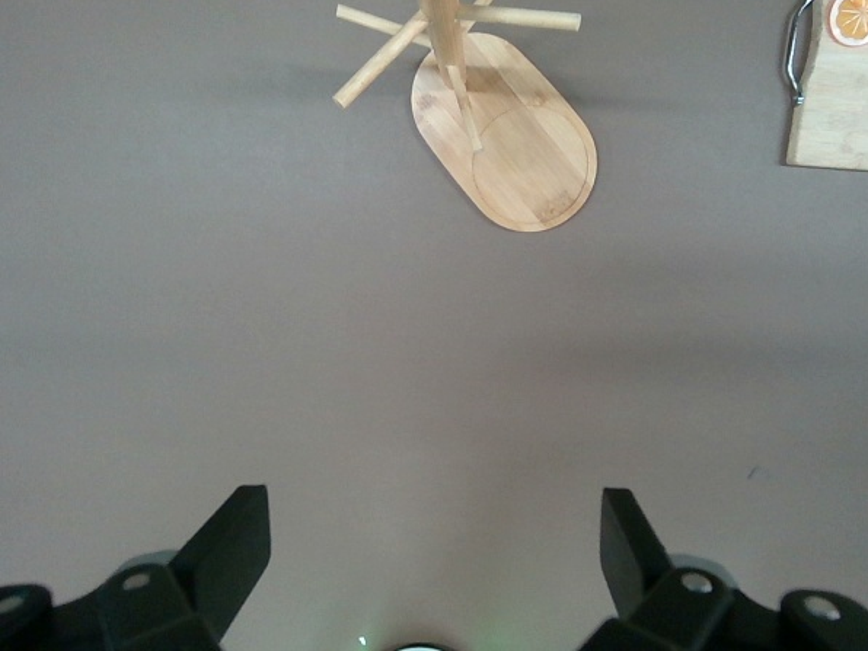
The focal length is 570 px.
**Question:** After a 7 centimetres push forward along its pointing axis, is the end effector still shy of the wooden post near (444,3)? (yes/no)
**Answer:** yes

